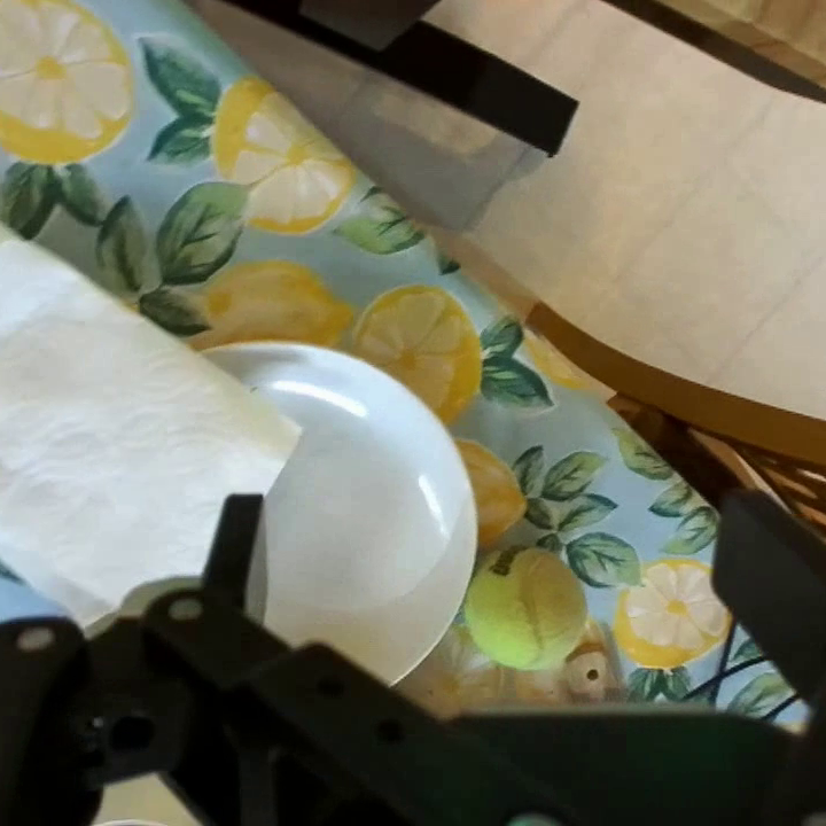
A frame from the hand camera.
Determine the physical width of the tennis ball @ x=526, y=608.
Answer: It's about 67 mm across.
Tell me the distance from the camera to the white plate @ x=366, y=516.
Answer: Its depth is about 459 mm.
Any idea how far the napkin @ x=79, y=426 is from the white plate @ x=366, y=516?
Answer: Roughly 158 mm.
